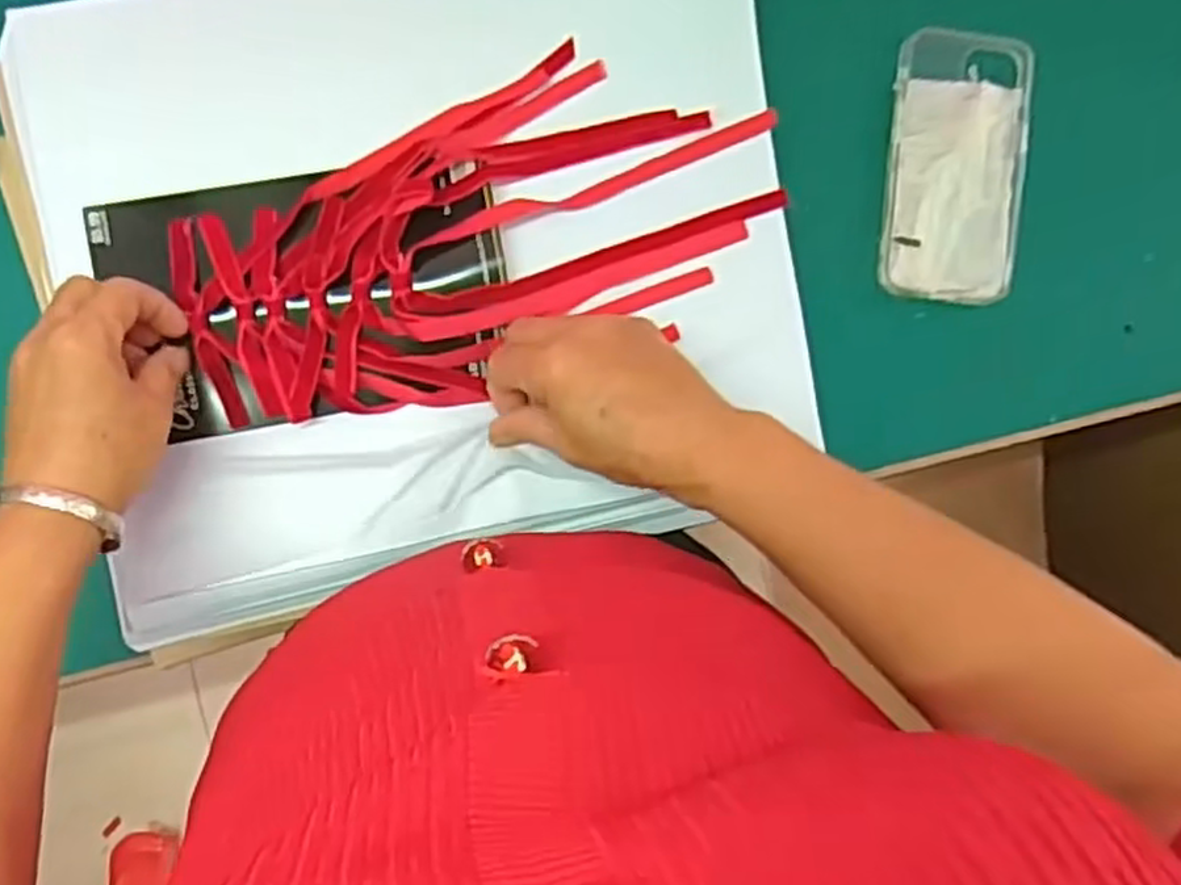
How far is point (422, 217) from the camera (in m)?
0.448
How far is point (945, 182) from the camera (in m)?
0.515
